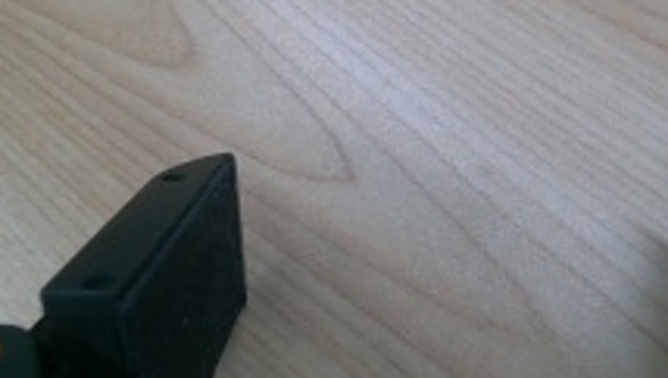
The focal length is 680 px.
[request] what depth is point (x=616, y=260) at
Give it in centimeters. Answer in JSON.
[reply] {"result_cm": 11.0}
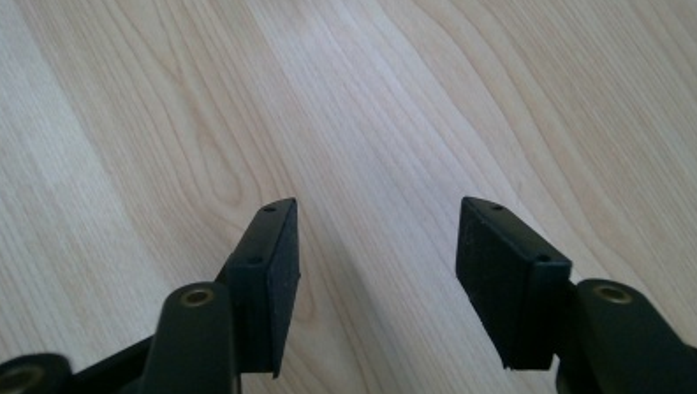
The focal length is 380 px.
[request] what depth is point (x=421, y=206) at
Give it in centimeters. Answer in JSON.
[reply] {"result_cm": 16.0}
